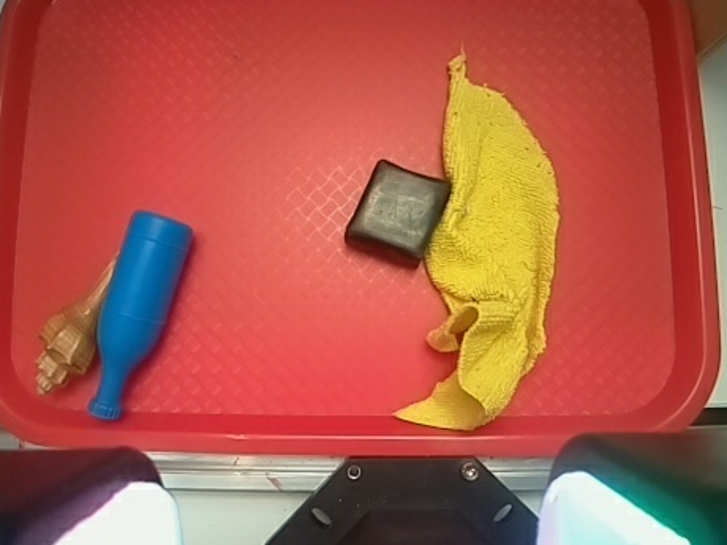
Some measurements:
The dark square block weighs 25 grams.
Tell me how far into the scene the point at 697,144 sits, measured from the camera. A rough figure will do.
around 31cm
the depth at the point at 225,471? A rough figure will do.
around 29cm
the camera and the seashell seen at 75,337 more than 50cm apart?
no
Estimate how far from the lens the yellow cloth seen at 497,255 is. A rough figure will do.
around 30cm
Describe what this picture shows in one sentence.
A red tray holds a blue toy bottle, a tan spiral seashell, a dark square block and a crumpled yellow cloth, with parts of a gripper visible along the bottom edge.
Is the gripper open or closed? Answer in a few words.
The gripper is open.
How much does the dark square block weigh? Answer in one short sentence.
The dark square block weighs 25 grams.
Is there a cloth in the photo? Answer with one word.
Yes
